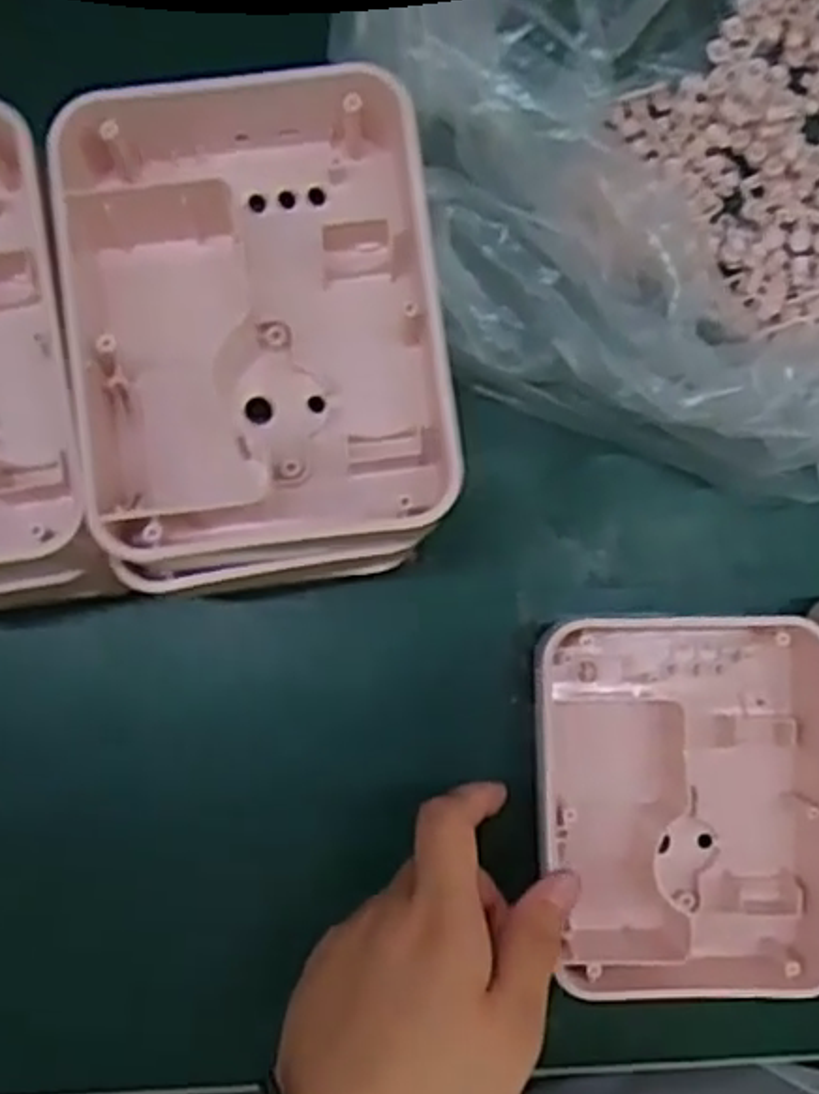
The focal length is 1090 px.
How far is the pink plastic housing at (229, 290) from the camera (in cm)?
30.9
